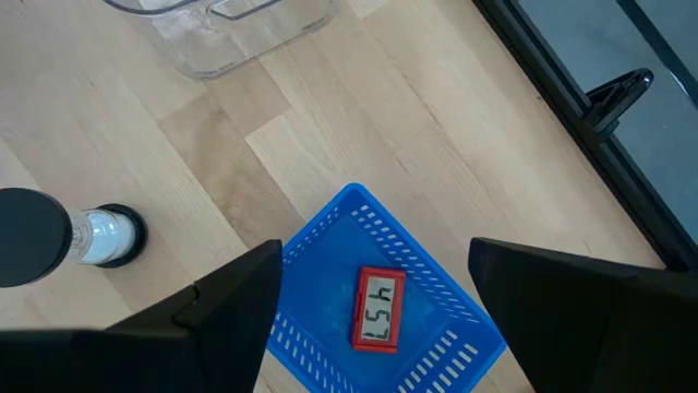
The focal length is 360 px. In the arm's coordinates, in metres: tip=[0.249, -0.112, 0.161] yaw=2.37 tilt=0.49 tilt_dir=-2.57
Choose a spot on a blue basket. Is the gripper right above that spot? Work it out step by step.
Blue basket: pixel (352, 238)
Spot straight below the gripper: (334, 245)
Offset right in the picture ≈ 0.016 m
Offset up in the picture ≈ 0.005 m
Picture right, in the arm's axes = (cos(yaw), sin(yaw)) = (cos(2.37), sin(2.37)) = (-0.717, 0.697)
Picture up, in the arm's axes = (-sin(yaw), cos(yaw)) = (-0.697, -0.717)
Move = offset right × picture right + offset up × picture up = 0.016 × (-0.717, 0.697) + 0.005 × (-0.697, -0.717) = (-0.015, 0.008) m
Goal = tip + move = (0.249, -0.112) + (-0.015, 0.008) = (0.234, -0.104) m
Length of the move = √((-0.015)² + 0.008²) = 0.017 m
Lined up (within 0.02 m)? 0.017 < 0.02, so yes
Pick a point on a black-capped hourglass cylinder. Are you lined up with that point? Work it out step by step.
Black-capped hourglass cylinder: pixel (51, 234)
Spot straight below the gripper: (334, 245)
Offset right in the picture ≈ -0.143 m
Offset up in the picture ≈ 0.007 m
Picture right, in the arm's axes = (cos(yaw), sin(yaw)) = (cos(2.37), sin(2.37)) = (-0.717, 0.697)
Picture up, in the arm's axes = (-sin(yaw), cos(yaw)) = (-0.697, -0.717)
Move = offset right × picture right + offset up × picture up = -0.143 × (-0.717, 0.697) + 0.007 × (-0.697, -0.717) = (0.098, -0.105) m
Goal = tip + move = (0.249, -0.112) + (0.098, -0.105) = (0.347, -0.217) m
Length of the move = √(0.098² + (-0.105)²) = 0.144 m
Lined up (within 0.02 m)? 0.144 ≥ 0.02, so no
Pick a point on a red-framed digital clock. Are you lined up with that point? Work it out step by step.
Red-framed digital clock: pixel (382, 282)
Spot straight below the gripper: (334, 245)
Offset right in the picture ≈ 0.036 m
Offset up in the picture ≈ -0.027 m
Picture right, in the arm's axes = (cos(yaw), sin(yaw)) = (cos(2.37), sin(2.37)) = (-0.717, 0.697)
Picture up, in the arm's axes = (-sin(yaw), cos(yaw)) = (-0.697, -0.717)
Move = offset right × picture right + offset up × picture up = 0.036 × (-0.717, 0.697) + (-0.027) × (-0.697, -0.717) = (-0.007, 0.044) m
Goal = tip + move = (0.249, -0.112) + (-0.007, 0.044) = (0.242, -0.068) m
Length of the move = √((-0.007)² + 0.044²) = 0.045 m
Lined up (within 0.02 m)? 0.045 ≥ 0.02, so no
